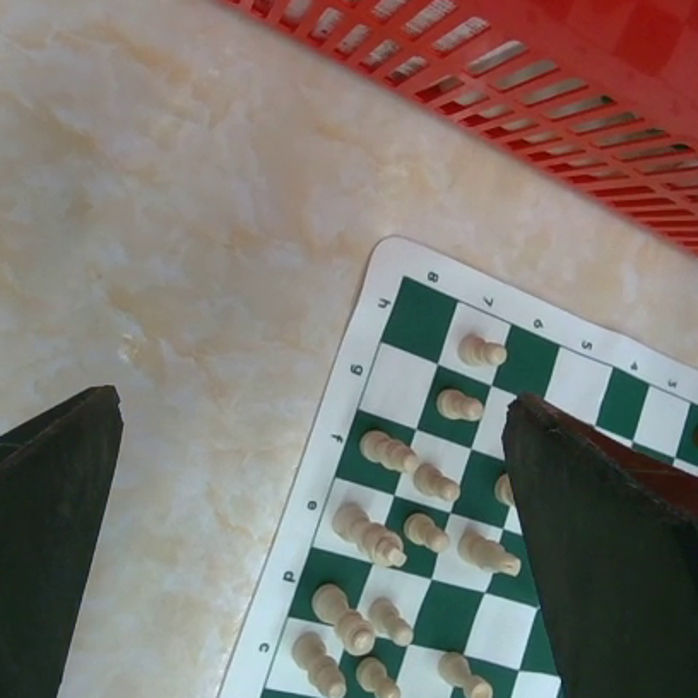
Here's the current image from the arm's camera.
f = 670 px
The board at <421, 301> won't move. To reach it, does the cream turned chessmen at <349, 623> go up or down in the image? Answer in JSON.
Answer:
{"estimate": "up"}
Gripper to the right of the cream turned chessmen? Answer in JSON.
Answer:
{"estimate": false}
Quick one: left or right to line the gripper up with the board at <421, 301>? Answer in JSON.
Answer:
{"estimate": "right"}
